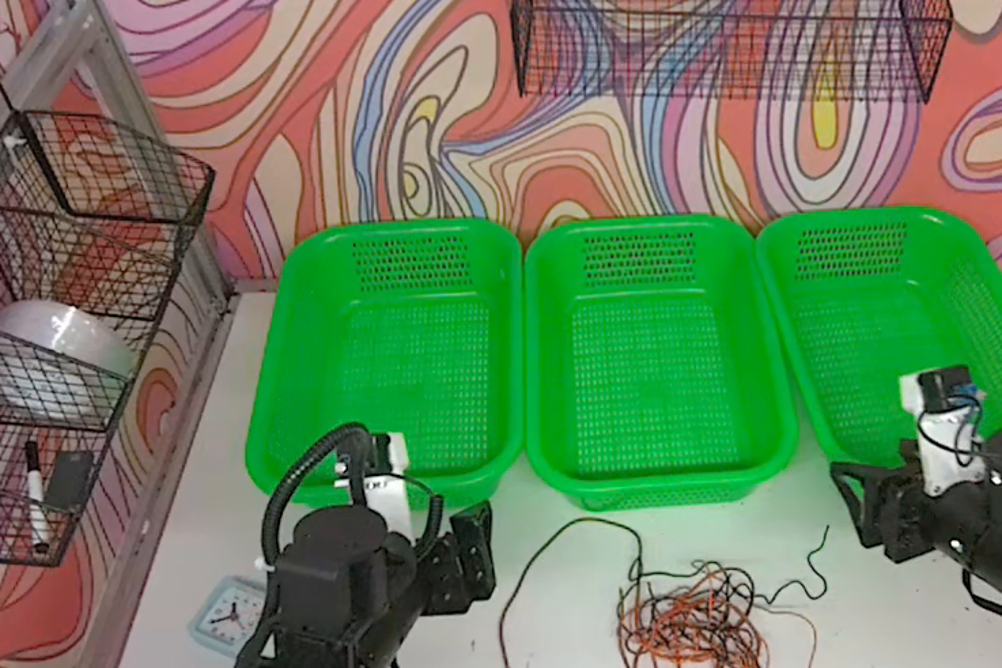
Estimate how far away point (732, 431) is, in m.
1.091
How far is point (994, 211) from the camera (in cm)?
120.4
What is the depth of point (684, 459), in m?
1.067
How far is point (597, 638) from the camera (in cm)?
92.9
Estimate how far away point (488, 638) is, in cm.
93.1
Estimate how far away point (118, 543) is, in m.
1.050
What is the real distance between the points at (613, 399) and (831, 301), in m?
0.302
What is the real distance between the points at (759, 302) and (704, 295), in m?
0.138
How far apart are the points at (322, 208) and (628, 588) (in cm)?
59.6
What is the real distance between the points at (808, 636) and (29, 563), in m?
0.616
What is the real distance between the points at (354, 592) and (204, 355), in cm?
72.7
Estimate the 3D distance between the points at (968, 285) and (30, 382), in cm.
92.9
